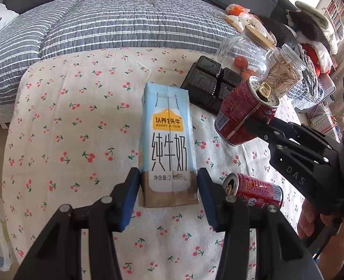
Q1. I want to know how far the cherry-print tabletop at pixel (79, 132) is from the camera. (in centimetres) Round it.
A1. Maybe 17 cm.

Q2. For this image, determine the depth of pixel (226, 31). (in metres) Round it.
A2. About 0.32 m from the camera.

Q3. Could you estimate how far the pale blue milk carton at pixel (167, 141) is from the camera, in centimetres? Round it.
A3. 12 cm from the camera.

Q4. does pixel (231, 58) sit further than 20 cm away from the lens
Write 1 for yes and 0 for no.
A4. 1

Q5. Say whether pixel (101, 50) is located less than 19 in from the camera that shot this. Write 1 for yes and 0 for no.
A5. 1

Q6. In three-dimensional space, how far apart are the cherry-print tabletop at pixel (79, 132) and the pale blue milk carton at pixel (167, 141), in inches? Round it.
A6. roughly 5 in

